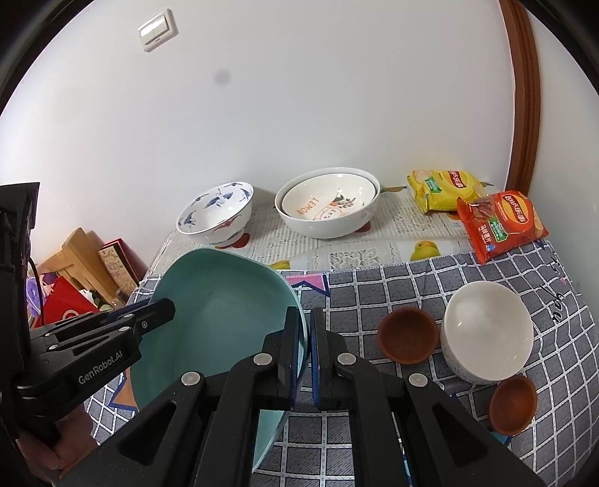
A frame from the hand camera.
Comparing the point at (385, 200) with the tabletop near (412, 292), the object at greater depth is the point at (385, 200).
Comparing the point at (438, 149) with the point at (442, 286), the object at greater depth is the point at (438, 149).
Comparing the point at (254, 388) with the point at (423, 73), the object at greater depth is the point at (423, 73).
